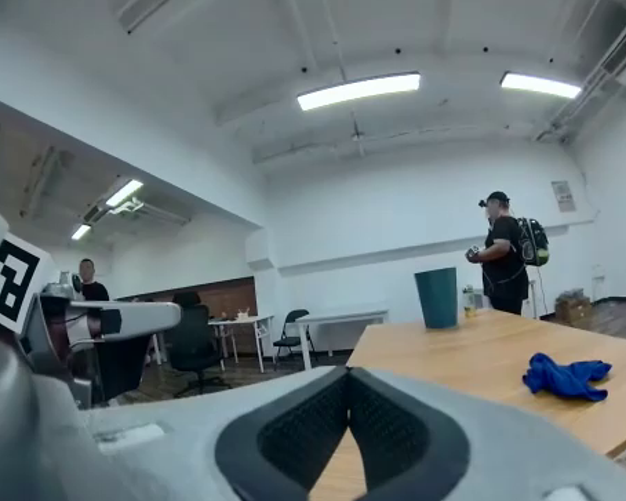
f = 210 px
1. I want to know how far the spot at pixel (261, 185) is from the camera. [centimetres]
324.9
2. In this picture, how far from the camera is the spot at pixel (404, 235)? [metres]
2.650
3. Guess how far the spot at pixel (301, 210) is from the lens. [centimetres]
318.3
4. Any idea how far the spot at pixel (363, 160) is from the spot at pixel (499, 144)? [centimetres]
228.3
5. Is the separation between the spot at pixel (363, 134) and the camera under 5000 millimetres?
Yes
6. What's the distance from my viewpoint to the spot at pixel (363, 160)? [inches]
117.5
